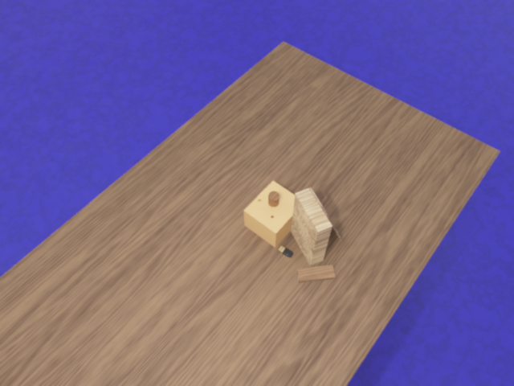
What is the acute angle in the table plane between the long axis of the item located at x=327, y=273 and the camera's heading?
84 deg

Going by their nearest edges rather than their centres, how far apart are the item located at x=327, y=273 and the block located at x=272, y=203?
7.6 cm

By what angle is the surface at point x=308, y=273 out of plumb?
90 deg

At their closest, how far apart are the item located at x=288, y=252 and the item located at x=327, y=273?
3.4 cm

